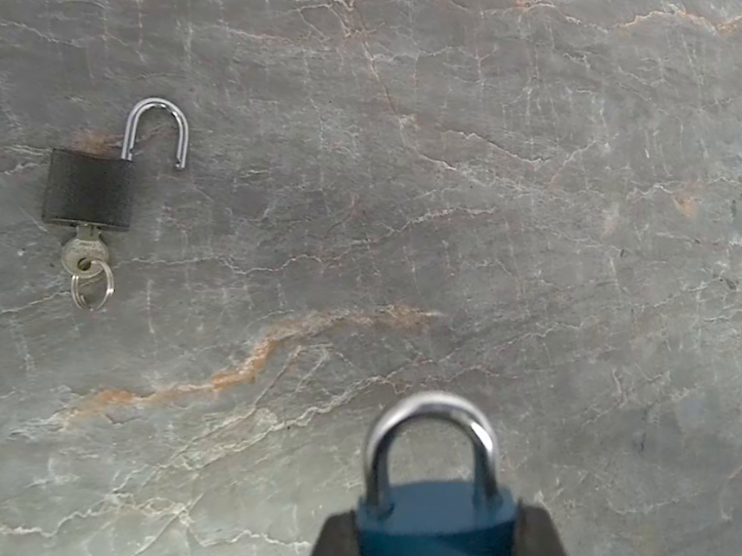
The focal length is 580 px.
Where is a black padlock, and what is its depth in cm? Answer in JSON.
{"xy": [92, 184], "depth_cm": 24.2}
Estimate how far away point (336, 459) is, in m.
0.280
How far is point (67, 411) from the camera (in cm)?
23.5
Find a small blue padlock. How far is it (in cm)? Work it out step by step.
Pixel: (438, 530)
Edges: (357, 525), (513, 534)
Size in pixels = √((513 − 357)² + (534 − 525)²) = 156 px
True size ≈ 2.3 cm
Depth = focal length × true size / size in pixels = 580 × 2.3 / 156 = 8.6 cm
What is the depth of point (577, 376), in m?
0.355
